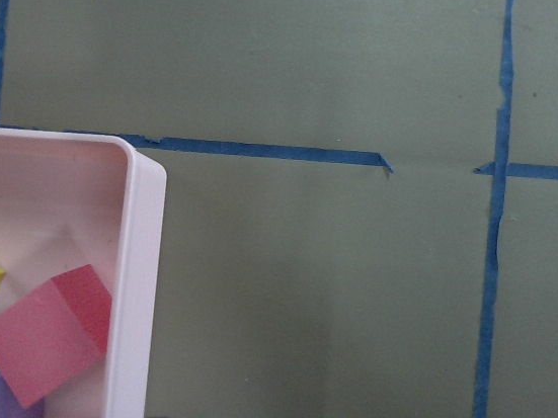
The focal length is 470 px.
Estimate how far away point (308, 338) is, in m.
0.357
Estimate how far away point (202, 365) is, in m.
0.361
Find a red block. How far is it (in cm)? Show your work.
Pixel: (50, 336)
Edge pixels: (28, 293), (80, 373)
Apparent span = √((80 - 28)² + (373 - 293)²) = 95 px
True span ≈ 6.2 cm
Distance = focal length × true span / apparent span = 470 × 6.2 / 95 = 30.7 cm
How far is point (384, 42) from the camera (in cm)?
36.1
